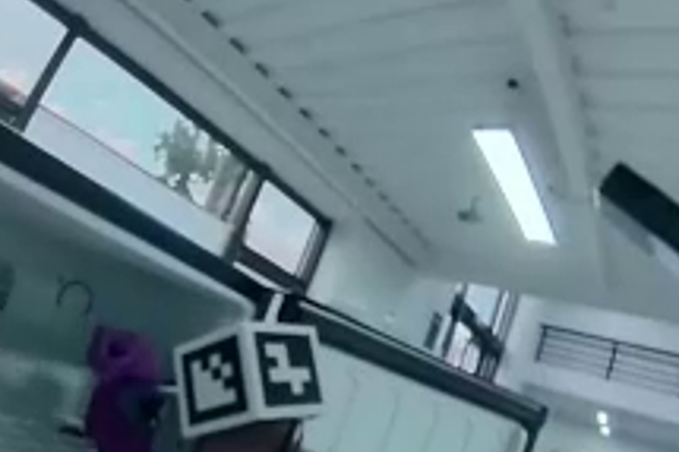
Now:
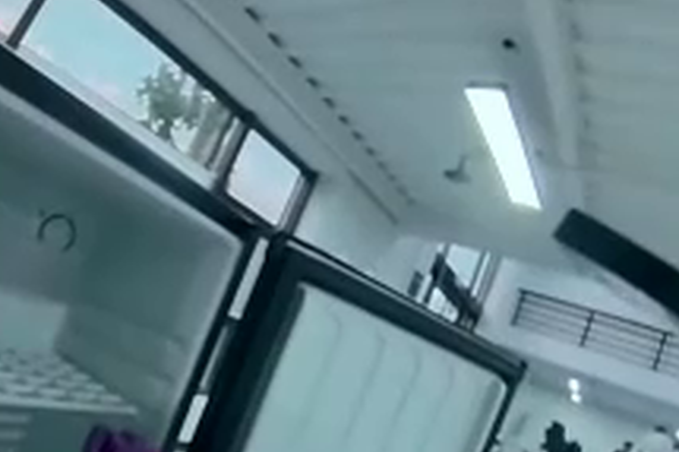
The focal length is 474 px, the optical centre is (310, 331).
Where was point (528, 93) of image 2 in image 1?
[536, 131]
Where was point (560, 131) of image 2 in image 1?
[569, 166]
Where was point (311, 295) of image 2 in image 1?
[325, 354]
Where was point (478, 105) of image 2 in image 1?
[486, 146]
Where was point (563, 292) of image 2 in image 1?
[586, 324]
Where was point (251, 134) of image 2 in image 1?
[265, 185]
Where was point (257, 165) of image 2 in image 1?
[273, 216]
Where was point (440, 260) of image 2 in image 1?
[459, 300]
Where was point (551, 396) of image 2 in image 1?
[579, 431]
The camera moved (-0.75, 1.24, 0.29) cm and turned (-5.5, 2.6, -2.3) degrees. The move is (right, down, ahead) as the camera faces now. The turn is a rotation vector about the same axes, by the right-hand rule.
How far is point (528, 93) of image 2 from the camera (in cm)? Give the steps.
Match in image 1: (536, 131)
Lens distortion: too large to triangulate
Estimated depth ~ 222.0 cm
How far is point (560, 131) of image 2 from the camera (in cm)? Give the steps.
Match in image 1: (569, 166)
Lens distortion: too large to triangulate
Estimated depth ~ 214.5 cm
